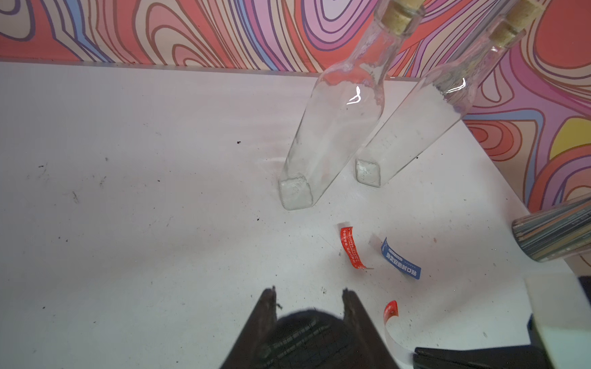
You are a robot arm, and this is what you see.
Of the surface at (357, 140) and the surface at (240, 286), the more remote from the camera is the surface at (240, 286).
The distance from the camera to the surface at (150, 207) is 291 mm.
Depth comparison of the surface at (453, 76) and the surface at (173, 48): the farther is the surface at (173, 48).
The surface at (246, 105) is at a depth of 409 mm.
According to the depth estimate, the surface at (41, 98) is 316 mm from the camera.
